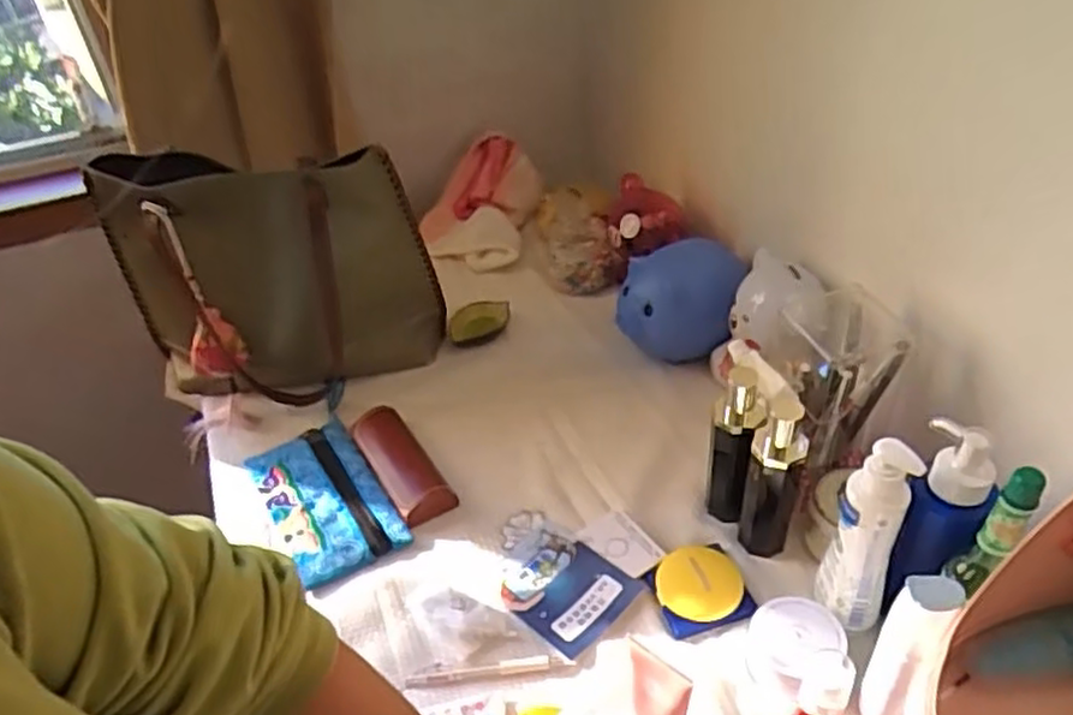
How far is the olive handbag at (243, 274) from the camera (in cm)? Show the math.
Edge pixels: (119, 269), (436, 272)
Real span ~ 35.3 cm
Apparent span = sqrt((436 - 119)**2 + (272 - 269)**2) = 317 px
Focal length ~ 840 px
Depth = focal length * real span / apparent span = 840 * 35.3 / 317 = 93.5 cm
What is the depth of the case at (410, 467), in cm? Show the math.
Edge pixels: (366, 412), (437, 518)
Real span ~ 13.7 cm
Apparent span = sqrt((437 - 366)**2 + (518 - 412)**2) = 128 px
Depth = focal length * real span / apparent span = 840 * 13.7 / 128 = 89.9 cm
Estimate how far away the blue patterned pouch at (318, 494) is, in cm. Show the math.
Edge pixels: (291, 439), (358, 571)
Real span ~ 15.6 cm
Apparent span = sqrt((358 - 291)**2 + (571 - 439)**2) = 148 px
Depth = focal length * real span / apparent span = 840 * 15.6 / 148 = 88.5 cm
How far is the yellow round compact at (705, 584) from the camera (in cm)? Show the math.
Edge pixels: (654, 585), (745, 585)
Real span ~ 8.4 cm
Apparent span = 745 - 654 = 91 px
Depth = focal length * real span / apparent span = 840 * 8.4 / 91 = 77.5 cm
